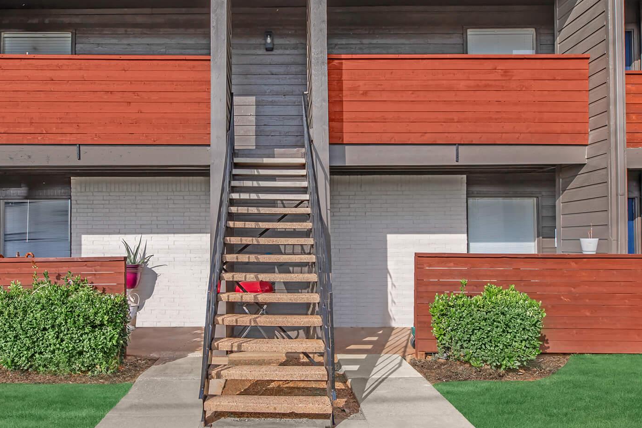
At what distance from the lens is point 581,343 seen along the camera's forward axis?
25.0 ft

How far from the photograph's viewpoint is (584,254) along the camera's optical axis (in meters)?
7.74

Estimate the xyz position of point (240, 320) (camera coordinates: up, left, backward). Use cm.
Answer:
(-96, 73, -552)

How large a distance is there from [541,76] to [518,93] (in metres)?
0.40

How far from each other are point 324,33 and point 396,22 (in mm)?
2687

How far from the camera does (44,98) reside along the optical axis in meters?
8.17

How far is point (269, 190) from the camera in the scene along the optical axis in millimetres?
8728

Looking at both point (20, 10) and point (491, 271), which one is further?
point (20, 10)

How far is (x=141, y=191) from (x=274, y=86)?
2.81 meters

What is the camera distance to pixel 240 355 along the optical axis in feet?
20.3

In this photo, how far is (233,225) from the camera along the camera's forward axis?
689 centimetres

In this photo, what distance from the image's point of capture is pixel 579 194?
8992mm

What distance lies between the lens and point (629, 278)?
25.1 ft

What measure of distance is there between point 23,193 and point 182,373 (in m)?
5.10

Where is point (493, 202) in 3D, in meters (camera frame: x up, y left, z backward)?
(0.19, -2.92, -10.42)

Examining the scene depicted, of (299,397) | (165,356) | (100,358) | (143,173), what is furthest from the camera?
(143,173)

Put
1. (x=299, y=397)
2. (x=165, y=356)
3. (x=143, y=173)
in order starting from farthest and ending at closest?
(x=143, y=173) > (x=165, y=356) > (x=299, y=397)

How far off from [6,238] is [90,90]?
344cm

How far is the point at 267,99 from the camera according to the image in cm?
998

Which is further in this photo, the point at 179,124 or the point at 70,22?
the point at 70,22

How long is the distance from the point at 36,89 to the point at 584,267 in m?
7.48

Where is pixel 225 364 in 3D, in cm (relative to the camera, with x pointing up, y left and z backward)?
(-137, 87, -557)

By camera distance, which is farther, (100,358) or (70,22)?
(70,22)
